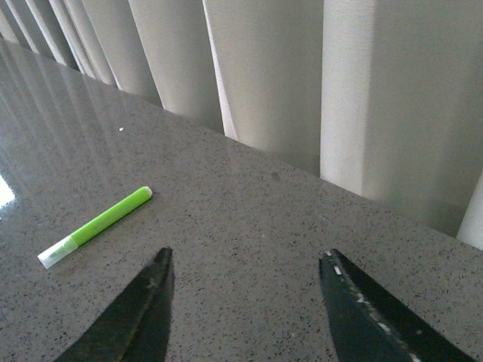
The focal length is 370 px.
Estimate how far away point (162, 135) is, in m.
0.507
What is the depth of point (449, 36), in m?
0.265
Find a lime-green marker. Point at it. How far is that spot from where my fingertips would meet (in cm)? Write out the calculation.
Where the fingertips would meet: at (240, 259), depth ≈ 10.0 cm
Lime-green marker: at (140, 196), depth ≈ 40.0 cm
Forward = object depth − fingertip depth = 40.0 − 10.0 = 30.0 cm
Right of the fingertips ≈ -8.5 cm
Down from the fingertips ≈ -0.2 cm
Straight-line distance = √(forward² + right² + down²) = √(30.0² + (-8.5)² + (-0.2)²) = 31.2 cm
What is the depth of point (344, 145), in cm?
34.3
